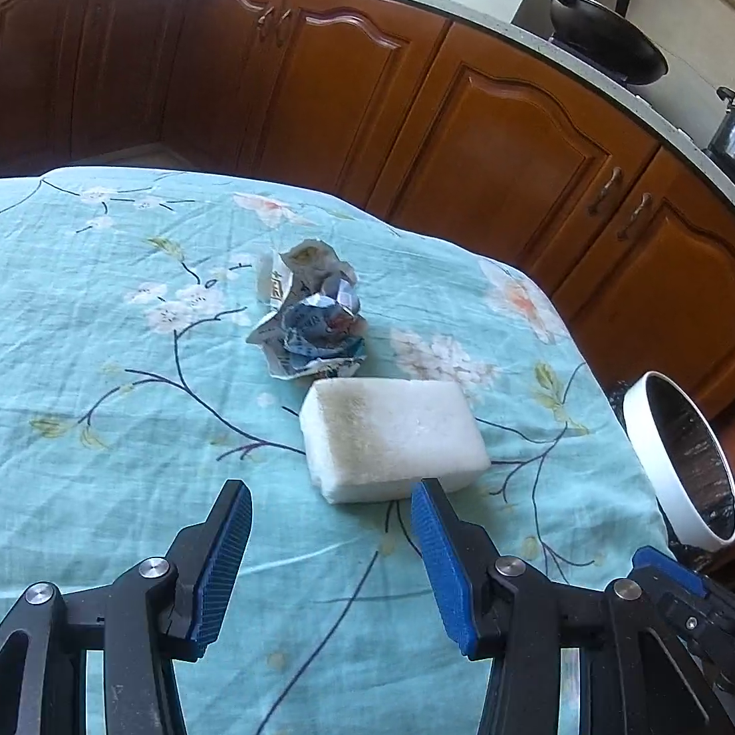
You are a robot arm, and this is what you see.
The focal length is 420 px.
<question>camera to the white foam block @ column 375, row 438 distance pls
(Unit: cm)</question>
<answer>It's about 18.0 centimeters away.</answer>
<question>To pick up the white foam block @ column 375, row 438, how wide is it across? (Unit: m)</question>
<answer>0.056 meters or so.</answer>
